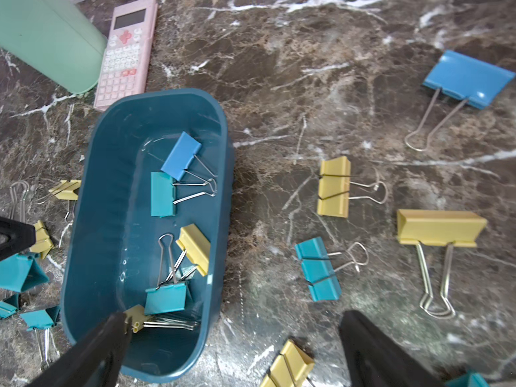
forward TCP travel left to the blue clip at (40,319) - 13.7 cm.
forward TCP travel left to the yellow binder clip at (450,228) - 8.5 cm.
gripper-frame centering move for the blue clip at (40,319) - Left: 26.0 cm, down: 18.4 cm.
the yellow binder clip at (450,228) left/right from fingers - Right: 17.1 cm.
